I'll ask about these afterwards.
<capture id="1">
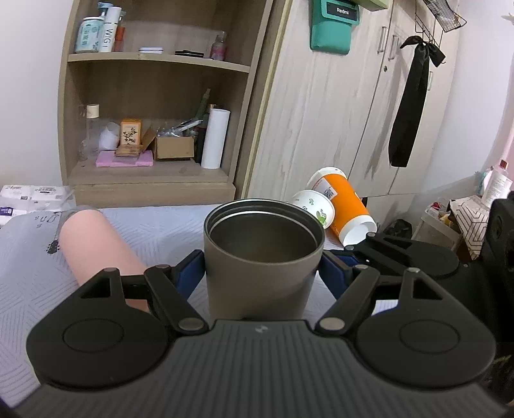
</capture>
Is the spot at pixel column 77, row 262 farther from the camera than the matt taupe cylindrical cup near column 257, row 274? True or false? true
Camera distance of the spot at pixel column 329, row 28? 472 millimetres
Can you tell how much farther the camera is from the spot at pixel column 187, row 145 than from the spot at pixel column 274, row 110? 124 millimetres
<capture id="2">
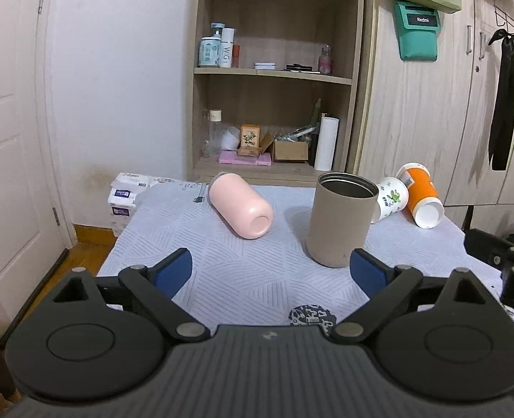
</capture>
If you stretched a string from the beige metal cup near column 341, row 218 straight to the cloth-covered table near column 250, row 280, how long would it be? 124 millimetres
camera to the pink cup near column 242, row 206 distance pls 358 millimetres
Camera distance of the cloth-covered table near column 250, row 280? 303 millimetres
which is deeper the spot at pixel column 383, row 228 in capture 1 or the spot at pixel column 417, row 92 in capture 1 the spot at pixel column 383, row 228 in capture 1
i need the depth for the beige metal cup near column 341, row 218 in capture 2 294 millimetres
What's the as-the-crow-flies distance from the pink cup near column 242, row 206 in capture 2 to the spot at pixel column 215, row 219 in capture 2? 68 millimetres
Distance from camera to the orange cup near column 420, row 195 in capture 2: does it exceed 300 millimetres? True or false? true
